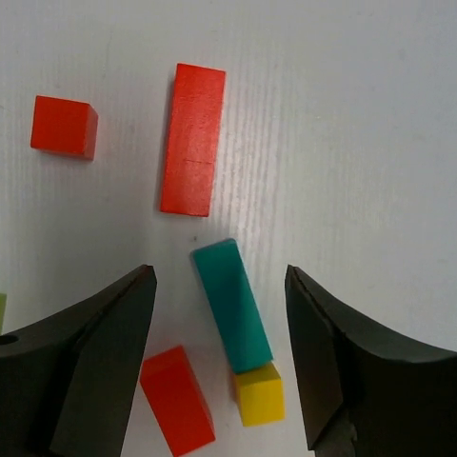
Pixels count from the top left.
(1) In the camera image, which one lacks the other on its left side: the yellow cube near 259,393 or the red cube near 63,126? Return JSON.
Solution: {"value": "the red cube"}
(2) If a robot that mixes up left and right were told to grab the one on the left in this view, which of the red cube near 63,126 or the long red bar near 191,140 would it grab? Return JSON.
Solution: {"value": "the long red bar"}
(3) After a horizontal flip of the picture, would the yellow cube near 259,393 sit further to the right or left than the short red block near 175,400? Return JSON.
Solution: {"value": "left"}
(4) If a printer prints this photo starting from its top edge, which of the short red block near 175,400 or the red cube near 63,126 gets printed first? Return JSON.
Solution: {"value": "the red cube"}
